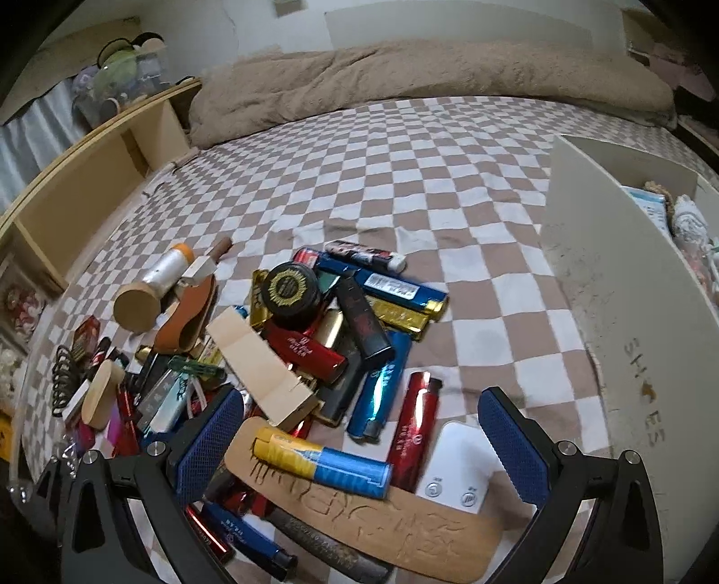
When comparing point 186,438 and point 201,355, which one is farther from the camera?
point 201,355

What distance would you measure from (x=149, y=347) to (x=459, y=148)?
0.520 m

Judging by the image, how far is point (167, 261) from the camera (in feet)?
0.951

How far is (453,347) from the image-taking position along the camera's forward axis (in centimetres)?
18.4

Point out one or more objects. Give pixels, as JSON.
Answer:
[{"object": "white box", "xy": [629, 324]}]

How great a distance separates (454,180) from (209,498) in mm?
410

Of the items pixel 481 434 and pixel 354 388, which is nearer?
pixel 481 434

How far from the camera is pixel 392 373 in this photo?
0.592 ft

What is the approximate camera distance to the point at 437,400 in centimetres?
16.1

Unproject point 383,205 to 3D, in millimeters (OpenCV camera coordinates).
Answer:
(26, -122, 310)

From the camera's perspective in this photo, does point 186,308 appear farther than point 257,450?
Yes

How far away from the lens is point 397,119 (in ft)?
1.709

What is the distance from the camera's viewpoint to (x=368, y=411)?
0.550 feet

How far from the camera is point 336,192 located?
1.187 feet

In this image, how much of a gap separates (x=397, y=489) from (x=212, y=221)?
1.540ft

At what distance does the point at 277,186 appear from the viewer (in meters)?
0.427

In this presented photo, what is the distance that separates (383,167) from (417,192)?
0.097m

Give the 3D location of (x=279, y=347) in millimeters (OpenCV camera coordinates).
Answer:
(-62, 29, 200)
